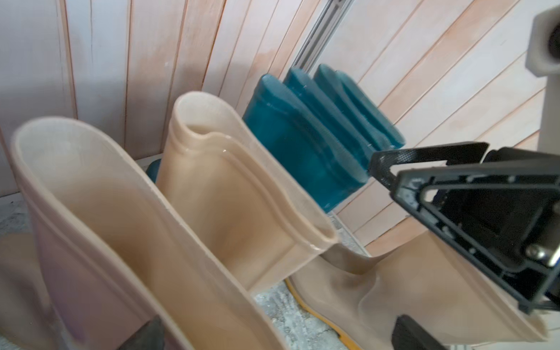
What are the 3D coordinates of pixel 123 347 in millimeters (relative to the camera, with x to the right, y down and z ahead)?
(-50, 52, 73)

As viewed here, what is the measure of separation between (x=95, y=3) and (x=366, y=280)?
480mm

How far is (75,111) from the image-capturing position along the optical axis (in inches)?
12.35

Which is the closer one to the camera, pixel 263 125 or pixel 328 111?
pixel 263 125

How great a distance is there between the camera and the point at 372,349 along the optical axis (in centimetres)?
39.7

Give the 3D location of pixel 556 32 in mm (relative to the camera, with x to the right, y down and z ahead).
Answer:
(151, -73, 137)

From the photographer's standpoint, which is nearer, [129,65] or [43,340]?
[43,340]

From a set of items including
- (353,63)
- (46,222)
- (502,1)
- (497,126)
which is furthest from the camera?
(353,63)

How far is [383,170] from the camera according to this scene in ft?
0.555

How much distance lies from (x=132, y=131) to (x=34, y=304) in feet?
0.821

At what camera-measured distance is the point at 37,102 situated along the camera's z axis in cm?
27.8

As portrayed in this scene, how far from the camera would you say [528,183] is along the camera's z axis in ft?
0.359

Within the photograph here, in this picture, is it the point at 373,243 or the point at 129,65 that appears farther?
the point at 373,243

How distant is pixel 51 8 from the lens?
0.788ft

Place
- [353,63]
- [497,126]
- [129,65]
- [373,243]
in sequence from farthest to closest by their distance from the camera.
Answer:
[373,243]
[353,63]
[497,126]
[129,65]

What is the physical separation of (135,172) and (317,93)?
0.236 meters

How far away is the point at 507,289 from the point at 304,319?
361 mm

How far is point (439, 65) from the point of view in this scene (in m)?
0.493

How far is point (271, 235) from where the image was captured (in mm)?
173

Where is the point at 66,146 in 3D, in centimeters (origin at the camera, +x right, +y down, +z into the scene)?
(-10.3, -1.3, 11.6)

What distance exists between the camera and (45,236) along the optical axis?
0.105m

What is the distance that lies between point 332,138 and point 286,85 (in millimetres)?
88

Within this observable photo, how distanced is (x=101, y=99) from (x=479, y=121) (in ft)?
2.141
